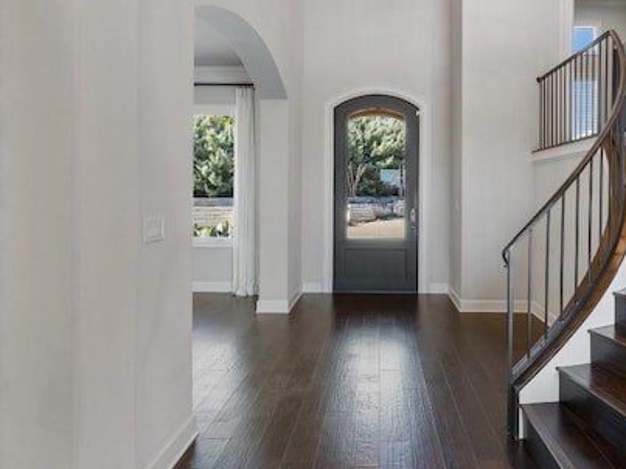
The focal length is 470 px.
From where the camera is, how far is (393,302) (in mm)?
5683

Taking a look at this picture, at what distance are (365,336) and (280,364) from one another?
96 centimetres

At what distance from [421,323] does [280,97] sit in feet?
9.28

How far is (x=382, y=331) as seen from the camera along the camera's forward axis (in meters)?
4.51

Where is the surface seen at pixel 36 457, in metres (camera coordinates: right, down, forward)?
(-0.77, 0.62, 1.50)

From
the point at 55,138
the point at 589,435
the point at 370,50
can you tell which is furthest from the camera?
the point at 370,50

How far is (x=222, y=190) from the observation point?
6578 millimetres

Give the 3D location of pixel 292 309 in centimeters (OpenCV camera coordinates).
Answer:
(-19, 83, 543)

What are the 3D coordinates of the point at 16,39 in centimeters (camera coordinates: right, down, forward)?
(-83, -56, 140)

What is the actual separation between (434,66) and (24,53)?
5.25 meters

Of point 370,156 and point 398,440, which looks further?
point 370,156

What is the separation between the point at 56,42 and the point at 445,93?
204 inches

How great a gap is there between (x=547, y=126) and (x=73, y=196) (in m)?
4.69

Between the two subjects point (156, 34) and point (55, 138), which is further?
point (156, 34)

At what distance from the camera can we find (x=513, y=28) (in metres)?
4.82

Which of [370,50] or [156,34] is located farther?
[370,50]

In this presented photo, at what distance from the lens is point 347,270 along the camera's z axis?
6.22 meters

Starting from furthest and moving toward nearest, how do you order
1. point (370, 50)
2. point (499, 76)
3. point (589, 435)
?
point (370, 50) → point (499, 76) → point (589, 435)

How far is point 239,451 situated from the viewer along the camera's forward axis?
2.56 m

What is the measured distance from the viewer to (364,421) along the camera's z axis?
2763 millimetres

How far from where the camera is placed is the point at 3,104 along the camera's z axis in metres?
1.43

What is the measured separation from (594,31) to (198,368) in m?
7.84

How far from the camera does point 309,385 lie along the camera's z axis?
3.33 m
